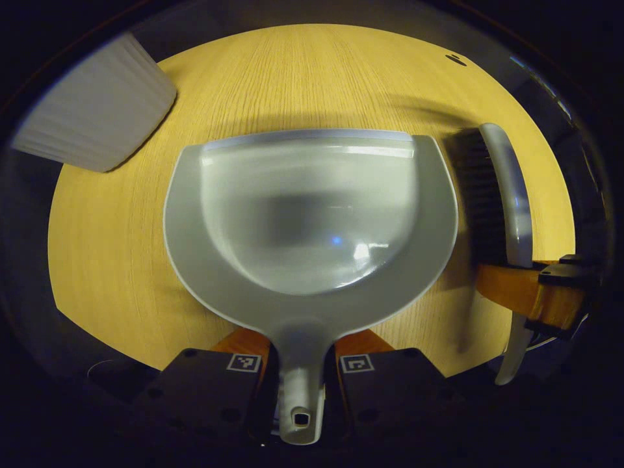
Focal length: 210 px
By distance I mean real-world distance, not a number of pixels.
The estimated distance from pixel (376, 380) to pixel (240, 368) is 0.055 metres.
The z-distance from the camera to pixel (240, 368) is 0.064 metres.
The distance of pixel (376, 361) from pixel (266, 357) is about 0.051 metres.
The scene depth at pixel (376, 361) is 0.071 metres.
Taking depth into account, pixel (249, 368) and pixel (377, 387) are 0.051 metres apart.
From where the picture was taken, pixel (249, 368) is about 0.066 metres away.
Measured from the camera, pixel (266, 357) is 0.081 metres away.
